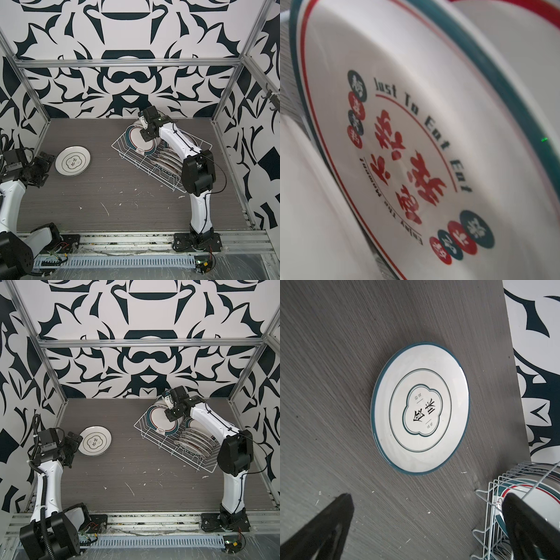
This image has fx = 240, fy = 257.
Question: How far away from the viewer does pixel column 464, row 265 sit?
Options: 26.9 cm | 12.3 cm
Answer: 12.3 cm

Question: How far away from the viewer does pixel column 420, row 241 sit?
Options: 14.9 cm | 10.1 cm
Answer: 14.9 cm

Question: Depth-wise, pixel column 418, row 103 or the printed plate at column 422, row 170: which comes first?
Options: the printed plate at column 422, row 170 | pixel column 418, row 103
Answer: pixel column 418, row 103

